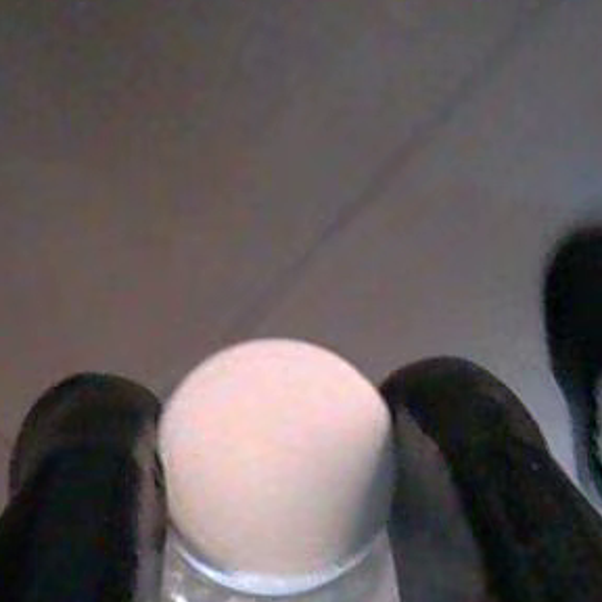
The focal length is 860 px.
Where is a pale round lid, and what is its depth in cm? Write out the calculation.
Location: (272, 431)
Endpoints: (275, 339), (275, 575)
Apparent size = 575 - 339 = 236 px
Physical size ≈ 2.5 cm
Depth = focal length · physical size / apparent size = 860 · 2.5 / 236 = 9.1 cm
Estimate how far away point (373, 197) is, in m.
0.61
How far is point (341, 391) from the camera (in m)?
0.09
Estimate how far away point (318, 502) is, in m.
0.09
